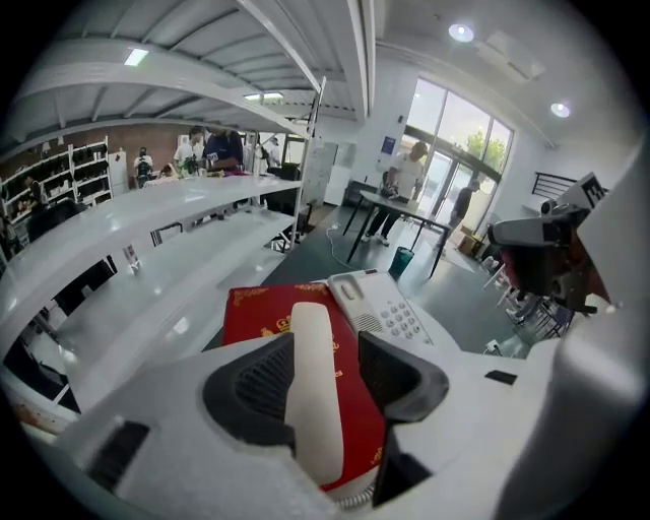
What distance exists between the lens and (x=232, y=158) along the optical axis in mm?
1186

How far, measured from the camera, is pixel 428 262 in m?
2.35

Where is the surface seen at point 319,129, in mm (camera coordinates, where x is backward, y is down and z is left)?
(-3472, -3584, 166)

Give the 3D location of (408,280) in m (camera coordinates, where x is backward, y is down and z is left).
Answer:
(-1.768, 0.268, -1.040)

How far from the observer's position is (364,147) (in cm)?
352.4

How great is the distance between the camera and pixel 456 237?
3.80 m

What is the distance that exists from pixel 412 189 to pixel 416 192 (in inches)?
5.10

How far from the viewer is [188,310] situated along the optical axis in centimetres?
89.9

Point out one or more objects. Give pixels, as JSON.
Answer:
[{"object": "curly cord", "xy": [356, 497]}]

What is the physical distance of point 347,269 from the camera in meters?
1.64

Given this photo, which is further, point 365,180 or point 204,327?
point 365,180

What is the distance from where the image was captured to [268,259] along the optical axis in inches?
64.55

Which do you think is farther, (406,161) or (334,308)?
(406,161)

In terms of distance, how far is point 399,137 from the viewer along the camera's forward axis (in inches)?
126.04

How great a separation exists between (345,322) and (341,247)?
1.82 meters

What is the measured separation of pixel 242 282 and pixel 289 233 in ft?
3.00

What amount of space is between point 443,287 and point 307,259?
1.89 meters

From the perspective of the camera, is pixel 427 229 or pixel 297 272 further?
pixel 427 229
